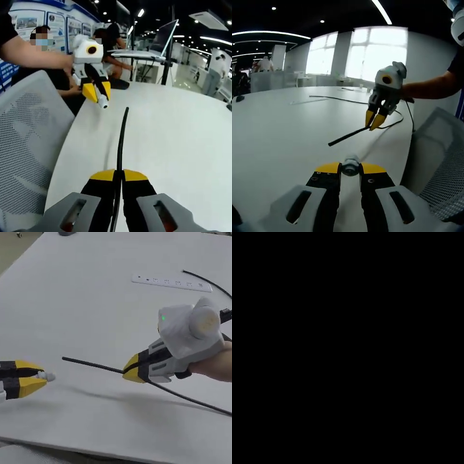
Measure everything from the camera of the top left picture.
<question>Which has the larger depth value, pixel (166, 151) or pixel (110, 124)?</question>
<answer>pixel (110, 124)</answer>
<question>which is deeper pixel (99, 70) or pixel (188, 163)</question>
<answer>pixel (99, 70)</answer>
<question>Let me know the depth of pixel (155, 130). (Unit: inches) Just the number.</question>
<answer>9.7</answer>
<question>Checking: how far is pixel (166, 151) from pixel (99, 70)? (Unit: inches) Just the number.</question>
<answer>10.0</answer>
